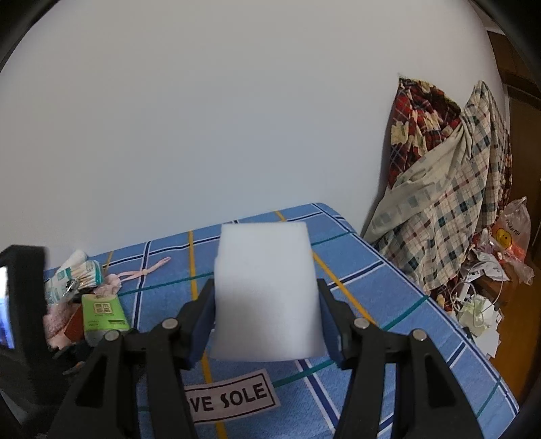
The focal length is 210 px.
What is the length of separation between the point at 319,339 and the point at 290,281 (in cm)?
3.6

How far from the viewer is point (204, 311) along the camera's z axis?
0.087m

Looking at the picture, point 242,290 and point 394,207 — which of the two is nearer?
point 242,290

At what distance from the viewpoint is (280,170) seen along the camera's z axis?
352mm

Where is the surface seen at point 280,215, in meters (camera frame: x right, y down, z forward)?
(0.028, -0.025, 0.371)

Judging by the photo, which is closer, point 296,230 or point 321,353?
point 321,353

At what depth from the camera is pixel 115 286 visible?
221 mm

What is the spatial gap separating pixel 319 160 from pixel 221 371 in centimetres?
36.6

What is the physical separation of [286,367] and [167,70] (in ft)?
1.269

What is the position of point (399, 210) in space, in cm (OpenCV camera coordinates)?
(31.1, -4.6, 40.7)

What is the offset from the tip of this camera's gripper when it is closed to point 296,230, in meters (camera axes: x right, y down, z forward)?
(0.020, -0.036, 0.005)

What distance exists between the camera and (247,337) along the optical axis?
0.309 ft

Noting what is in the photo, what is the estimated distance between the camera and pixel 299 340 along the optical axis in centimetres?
9.3

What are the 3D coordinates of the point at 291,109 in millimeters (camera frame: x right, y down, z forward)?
(45, -201, 302)

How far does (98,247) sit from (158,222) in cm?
13.9

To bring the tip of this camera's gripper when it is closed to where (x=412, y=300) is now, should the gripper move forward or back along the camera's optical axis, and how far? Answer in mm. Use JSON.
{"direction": "forward", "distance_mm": 52}

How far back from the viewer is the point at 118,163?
0.251 metres

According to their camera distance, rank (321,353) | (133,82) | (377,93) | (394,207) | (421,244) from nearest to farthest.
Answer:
1. (321,353)
2. (133,82)
3. (377,93)
4. (421,244)
5. (394,207)

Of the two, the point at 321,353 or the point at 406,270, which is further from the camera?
the point at 406,270

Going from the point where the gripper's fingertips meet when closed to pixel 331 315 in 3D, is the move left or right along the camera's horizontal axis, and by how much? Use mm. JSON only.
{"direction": "right", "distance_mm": 28}

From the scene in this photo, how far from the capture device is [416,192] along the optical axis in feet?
1.194

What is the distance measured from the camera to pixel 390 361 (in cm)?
6.0

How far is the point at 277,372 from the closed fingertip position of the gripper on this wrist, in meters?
0.083

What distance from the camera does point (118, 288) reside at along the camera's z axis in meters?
0.224

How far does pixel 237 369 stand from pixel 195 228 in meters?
0.257

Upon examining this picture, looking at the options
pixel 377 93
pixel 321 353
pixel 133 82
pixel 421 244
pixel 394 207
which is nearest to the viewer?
pixel 321 353

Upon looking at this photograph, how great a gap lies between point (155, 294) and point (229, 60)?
0.345 m
